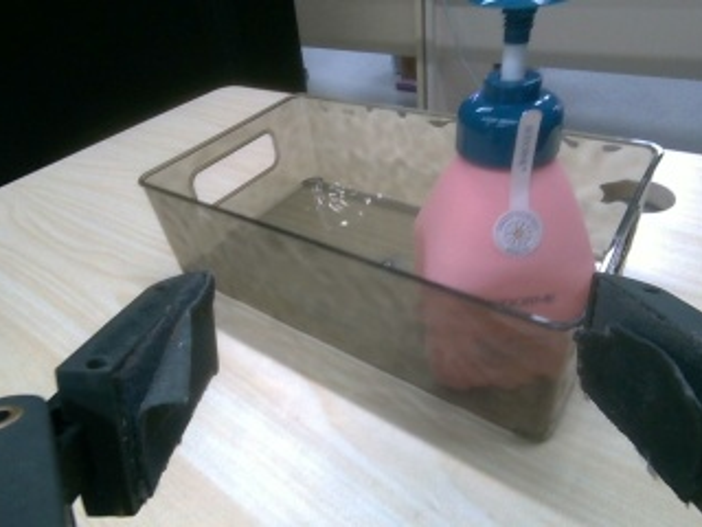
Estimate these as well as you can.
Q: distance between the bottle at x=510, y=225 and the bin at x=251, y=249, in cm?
Looks like 13.7 cm.

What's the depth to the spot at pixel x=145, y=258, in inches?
Its depth is about 14.2 in.

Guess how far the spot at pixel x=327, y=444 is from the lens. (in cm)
It's 22.3 cm away.

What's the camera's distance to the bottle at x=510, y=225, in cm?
I'd say 17.4 cm.

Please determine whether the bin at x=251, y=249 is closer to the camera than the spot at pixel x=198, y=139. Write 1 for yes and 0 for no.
1

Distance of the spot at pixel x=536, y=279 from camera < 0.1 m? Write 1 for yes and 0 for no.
0

